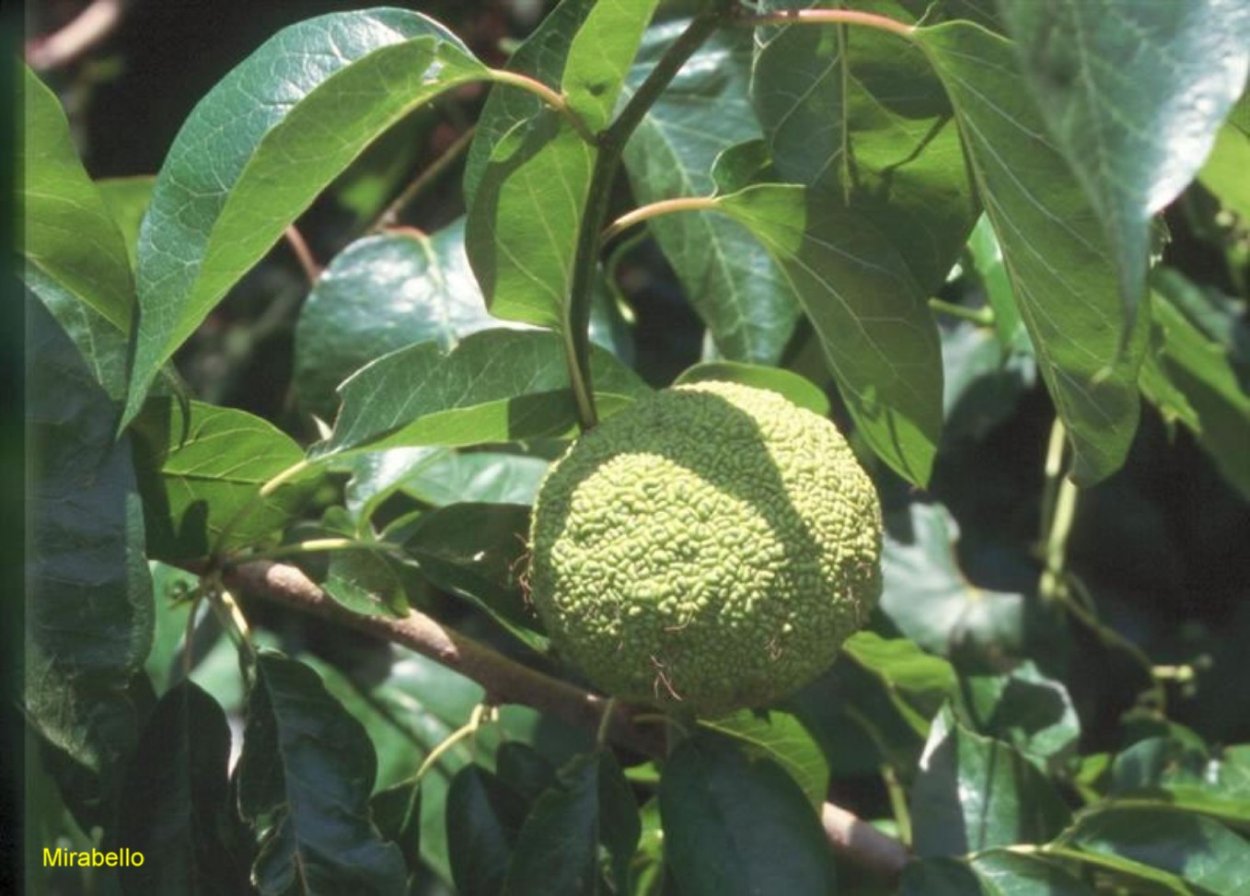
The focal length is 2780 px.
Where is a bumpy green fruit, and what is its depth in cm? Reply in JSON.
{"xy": [705, 548], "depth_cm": 77.6}
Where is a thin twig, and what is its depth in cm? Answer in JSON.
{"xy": [527, 691], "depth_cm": 89.6}
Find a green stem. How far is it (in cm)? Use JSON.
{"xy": [601, 203], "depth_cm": 82.0}
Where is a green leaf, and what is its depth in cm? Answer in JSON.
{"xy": [83, 576], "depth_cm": 79.4}
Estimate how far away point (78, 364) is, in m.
0.81
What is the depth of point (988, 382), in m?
1.19
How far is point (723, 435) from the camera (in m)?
0.80
